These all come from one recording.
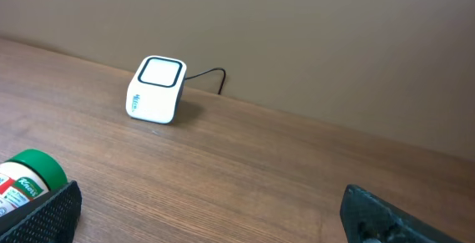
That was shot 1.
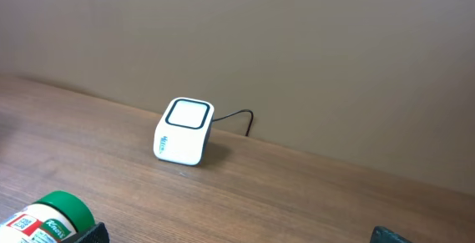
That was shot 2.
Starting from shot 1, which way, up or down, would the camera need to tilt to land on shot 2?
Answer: up
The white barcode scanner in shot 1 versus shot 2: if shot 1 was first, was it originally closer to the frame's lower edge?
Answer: no
